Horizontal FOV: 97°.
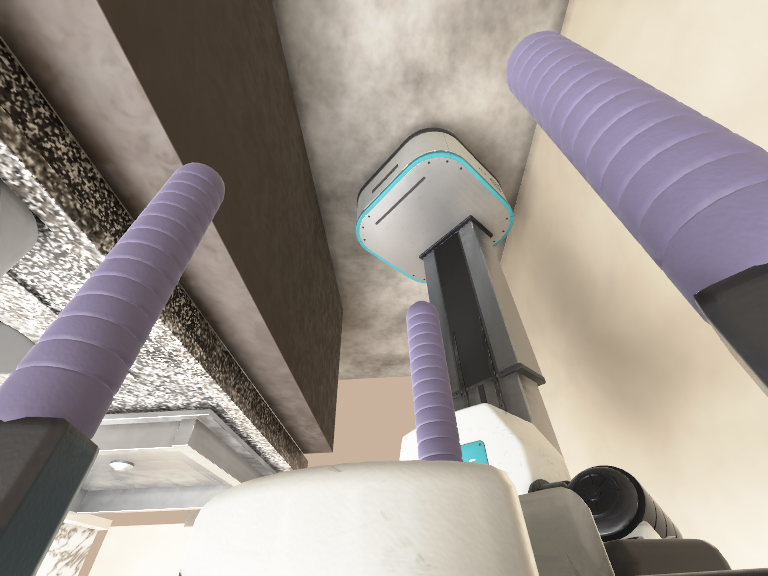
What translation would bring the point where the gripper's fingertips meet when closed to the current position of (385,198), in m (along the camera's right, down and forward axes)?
(0.006, -0.276, 1.033)

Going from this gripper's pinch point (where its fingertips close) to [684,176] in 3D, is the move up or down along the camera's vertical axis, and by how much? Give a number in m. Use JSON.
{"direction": "down", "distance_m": 0.020}

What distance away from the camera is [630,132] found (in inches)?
2.06

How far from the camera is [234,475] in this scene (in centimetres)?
103.8

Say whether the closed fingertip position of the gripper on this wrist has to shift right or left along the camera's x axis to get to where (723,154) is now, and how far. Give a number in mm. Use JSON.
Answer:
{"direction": "right", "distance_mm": 43}

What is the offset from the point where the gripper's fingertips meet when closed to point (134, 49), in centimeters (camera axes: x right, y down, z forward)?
(-30.6, -26.0, 27.9)

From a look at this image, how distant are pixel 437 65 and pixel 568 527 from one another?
4.306 ft

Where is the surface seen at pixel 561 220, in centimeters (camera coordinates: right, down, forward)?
(58.6, -22.3, 111.4)

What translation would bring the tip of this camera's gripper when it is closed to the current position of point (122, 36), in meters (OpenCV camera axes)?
(-0.307, -0.262, 0.260)

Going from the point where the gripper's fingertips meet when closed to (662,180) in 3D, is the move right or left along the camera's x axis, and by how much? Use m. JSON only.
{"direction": "right", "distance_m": 0.038}

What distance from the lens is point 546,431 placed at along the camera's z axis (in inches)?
29.87

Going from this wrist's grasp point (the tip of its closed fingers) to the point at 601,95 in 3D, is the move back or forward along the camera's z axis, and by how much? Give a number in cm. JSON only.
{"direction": "back", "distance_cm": 7.6}

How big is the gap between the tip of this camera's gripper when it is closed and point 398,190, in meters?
1.055

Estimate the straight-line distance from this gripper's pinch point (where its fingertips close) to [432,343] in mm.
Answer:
67

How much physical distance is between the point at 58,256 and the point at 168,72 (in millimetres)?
311

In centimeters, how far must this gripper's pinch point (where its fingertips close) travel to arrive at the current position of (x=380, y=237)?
116.7

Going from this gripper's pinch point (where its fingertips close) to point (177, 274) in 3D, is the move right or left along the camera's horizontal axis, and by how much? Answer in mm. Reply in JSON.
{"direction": "left", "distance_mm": 56}

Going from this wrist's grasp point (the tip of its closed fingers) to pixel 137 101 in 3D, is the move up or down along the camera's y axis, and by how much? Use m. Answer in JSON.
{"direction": "up", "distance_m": 0.208}

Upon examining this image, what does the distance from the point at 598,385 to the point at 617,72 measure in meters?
1.111

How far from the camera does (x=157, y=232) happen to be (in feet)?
0.298
